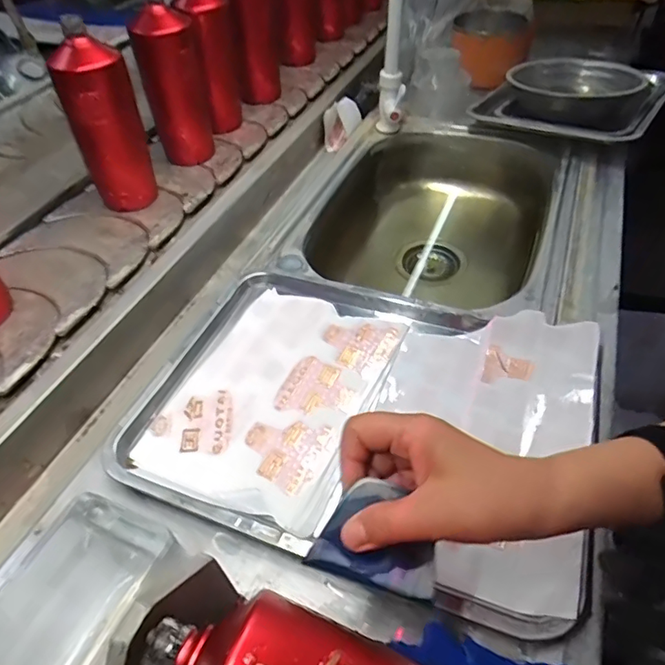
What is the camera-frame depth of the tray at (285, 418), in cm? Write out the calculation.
Edge pixels: (104, 467), (590, 539)
Real size parallel to the image plane ~ 44.1 cm
Size in the image = sqrt((590 - 104)**2 + (539 - 467)**2) = 491 px
Focal length ~ 510 px
Distance = focal length * real size / size in the image = 510 * 44.1 / 491 = 45.8 cm
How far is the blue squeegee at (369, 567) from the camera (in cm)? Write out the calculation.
Edge pixels: (309, 549), (434, 591)
Real size parallel to the image plane ~ 7.6 cm
Size in the image = sqrt((434 - 309)**2 + (591 - 549)**2) = 132 px
Distance = focal length * real size / size in the image = 510 * 7.6 / 132 = 29.4 cm
